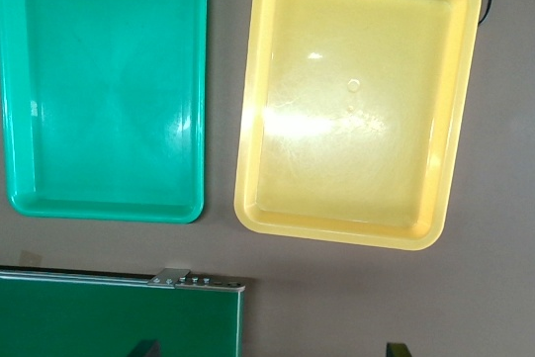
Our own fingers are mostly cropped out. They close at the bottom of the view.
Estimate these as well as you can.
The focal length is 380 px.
For alignment with the yellow tray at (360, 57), how should the TCP move across and up or down in its own frame? -> Centering the claw on the yellow tray means moving it 87 mm right and 215 mm up.
How far is the yellow tray from me, looking through this camera? -> The yellow tray sits 477 mm from the camera.
